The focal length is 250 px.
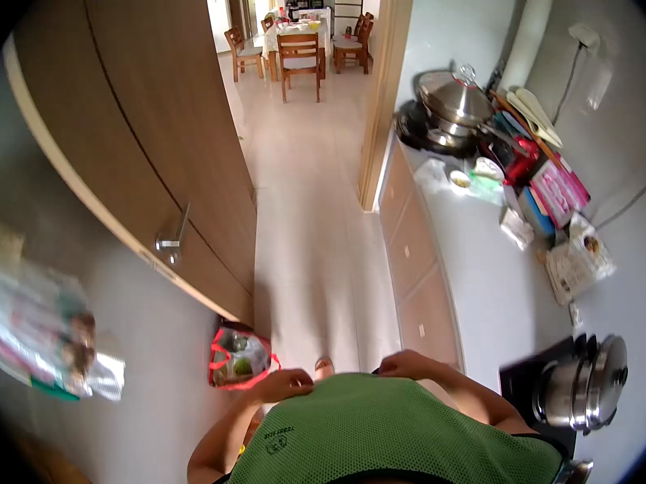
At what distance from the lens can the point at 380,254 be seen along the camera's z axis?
161.0 cm

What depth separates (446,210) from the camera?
79.4 centimetres

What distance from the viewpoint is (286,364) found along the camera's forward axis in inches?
48.59

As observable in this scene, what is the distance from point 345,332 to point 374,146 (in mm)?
1056

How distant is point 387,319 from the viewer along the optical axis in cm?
139.9

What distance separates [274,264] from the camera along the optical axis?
1532 mm

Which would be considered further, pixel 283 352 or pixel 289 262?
pixel 289 262

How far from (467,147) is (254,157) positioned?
172.4 cm

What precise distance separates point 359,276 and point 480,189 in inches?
35.04

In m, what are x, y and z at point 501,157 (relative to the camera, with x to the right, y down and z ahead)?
(0.859, -0.402, 0.919)

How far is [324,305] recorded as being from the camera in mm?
1417

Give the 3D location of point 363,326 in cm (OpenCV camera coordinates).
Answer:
(22.9, 49.2, 137.6)

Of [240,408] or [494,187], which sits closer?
[240,408]

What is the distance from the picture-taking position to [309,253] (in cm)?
159.1

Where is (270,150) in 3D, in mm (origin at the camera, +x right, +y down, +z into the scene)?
(-478, -812, 2089)

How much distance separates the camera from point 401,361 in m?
0.44

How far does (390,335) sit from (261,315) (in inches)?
29.85

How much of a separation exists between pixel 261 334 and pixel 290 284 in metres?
0.35

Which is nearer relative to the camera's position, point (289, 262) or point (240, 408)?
point (240, 408)

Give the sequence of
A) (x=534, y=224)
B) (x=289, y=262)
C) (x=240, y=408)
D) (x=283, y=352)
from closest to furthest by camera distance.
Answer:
(x=240, y=408) → (x=534, y=224) → (x=283, y=352) → (x=289, y=262)

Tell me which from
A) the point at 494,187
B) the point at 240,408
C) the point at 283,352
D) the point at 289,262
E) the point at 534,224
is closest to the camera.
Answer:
the point at 240,408

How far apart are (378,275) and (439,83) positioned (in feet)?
3.75

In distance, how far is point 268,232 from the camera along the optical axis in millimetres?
1661
